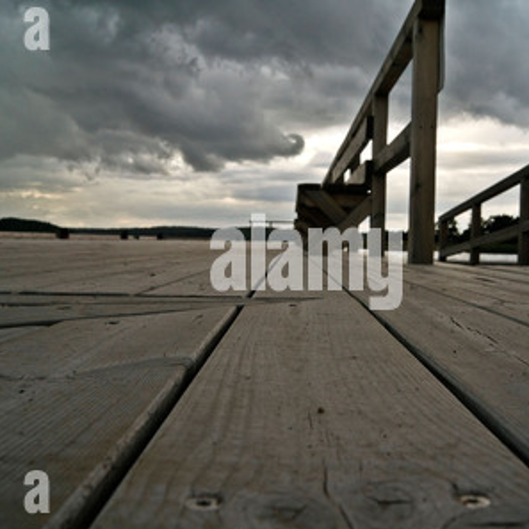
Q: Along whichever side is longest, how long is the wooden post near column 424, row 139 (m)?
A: 0.980 metres
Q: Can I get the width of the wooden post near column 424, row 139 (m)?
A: 0.094 metres
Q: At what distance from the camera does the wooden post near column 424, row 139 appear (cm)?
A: 267.7 centimetres
